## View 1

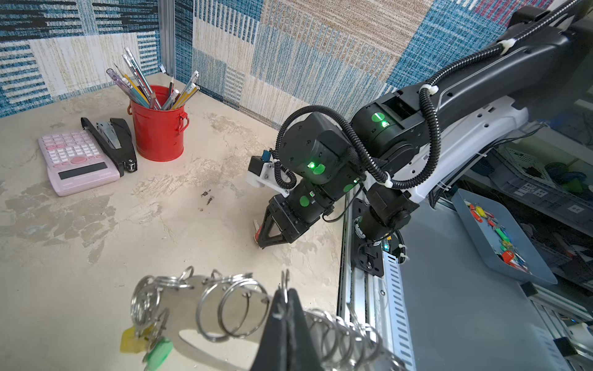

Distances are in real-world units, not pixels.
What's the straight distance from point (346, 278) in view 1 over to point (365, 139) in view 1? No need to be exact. 27 centimetres
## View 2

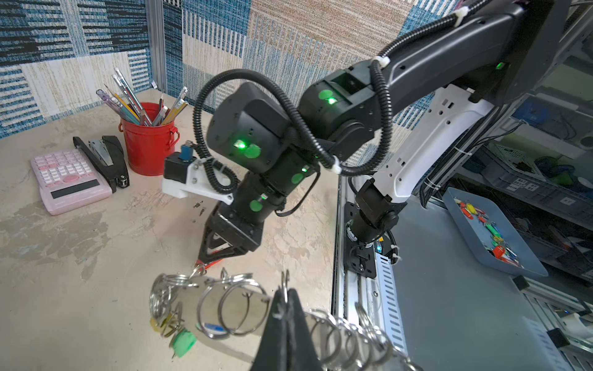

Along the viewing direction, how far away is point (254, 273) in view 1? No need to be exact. 35 centimetres
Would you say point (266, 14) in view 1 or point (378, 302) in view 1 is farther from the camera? point (266, 14) in view 1
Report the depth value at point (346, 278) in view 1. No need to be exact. 40 centimetres
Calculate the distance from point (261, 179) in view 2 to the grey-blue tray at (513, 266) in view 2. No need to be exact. 75 centimetres
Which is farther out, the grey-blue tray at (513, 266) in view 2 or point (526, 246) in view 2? point (526, 246) in view 2
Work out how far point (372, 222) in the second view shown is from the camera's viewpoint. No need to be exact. 42 centimetres
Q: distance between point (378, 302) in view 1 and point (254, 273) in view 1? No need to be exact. 24 centimetres
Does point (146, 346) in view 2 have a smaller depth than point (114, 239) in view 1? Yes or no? yes
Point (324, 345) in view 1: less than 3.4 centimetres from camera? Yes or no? no
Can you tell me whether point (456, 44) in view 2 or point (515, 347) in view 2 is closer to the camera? point (456, 44) in view 2
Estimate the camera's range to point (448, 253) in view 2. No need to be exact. 57 centimetres
